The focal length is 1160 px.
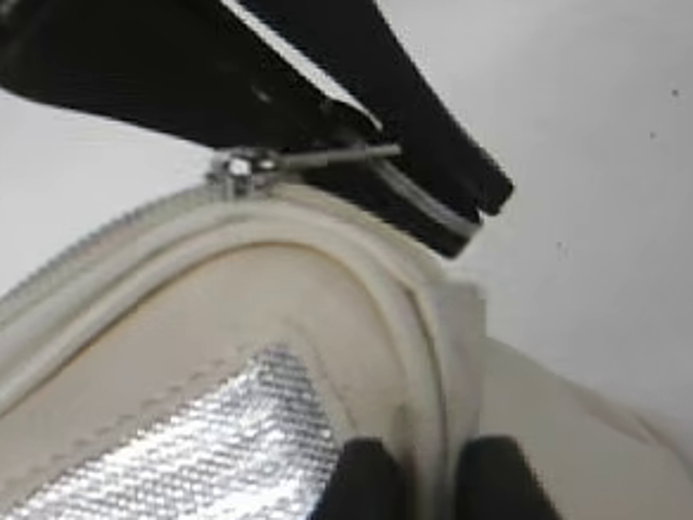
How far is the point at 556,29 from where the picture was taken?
290mm

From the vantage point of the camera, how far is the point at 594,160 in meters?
0.274

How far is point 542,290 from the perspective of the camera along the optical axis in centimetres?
27.2

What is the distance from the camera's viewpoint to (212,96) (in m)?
0.166

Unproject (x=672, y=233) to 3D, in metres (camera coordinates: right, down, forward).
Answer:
(0.074, -0.006, 0.259)

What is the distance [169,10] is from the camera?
160 millimetres

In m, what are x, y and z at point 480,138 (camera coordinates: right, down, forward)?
(0.034, -0.031, 0.292)

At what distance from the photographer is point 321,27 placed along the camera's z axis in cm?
16.5

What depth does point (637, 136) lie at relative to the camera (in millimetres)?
270

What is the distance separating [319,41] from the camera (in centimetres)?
16.5

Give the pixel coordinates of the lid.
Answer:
(395, 302)
